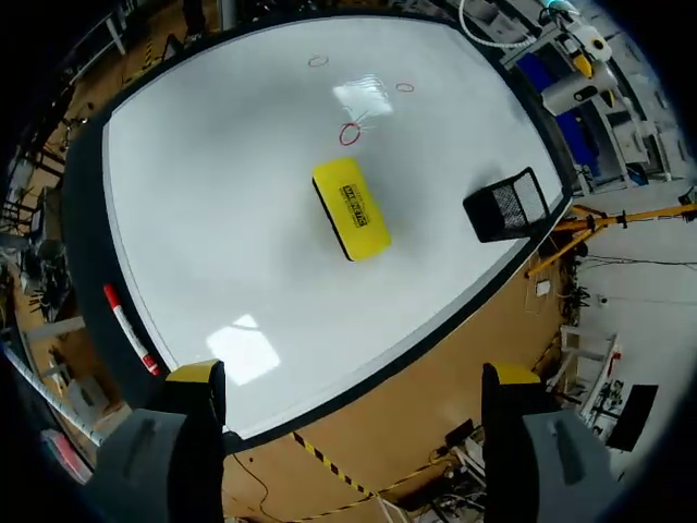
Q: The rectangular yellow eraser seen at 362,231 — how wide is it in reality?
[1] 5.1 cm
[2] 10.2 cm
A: 1
